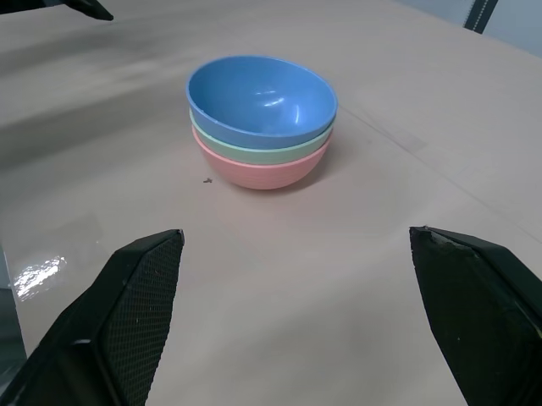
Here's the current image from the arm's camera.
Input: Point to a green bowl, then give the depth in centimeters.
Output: (258, 149), 26.2 cm
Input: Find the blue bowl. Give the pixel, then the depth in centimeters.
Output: (258, 101), 34.7 cm
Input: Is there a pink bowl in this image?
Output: yes
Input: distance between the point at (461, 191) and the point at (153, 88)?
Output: 38.8 cm
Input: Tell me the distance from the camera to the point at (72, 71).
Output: 46.1 cm
